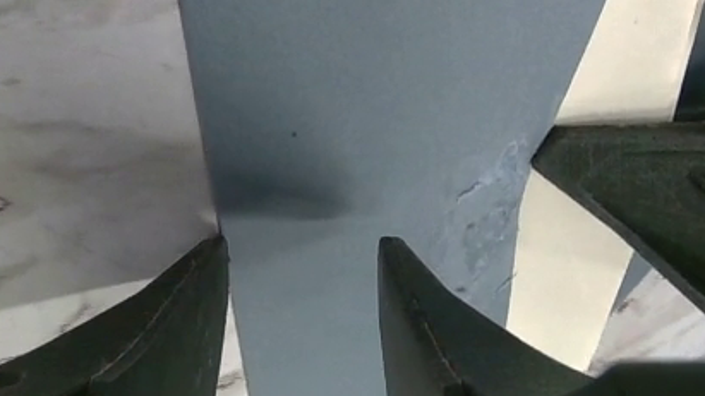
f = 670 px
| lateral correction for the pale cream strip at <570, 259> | right |
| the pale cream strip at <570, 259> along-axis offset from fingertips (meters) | 0.031 |
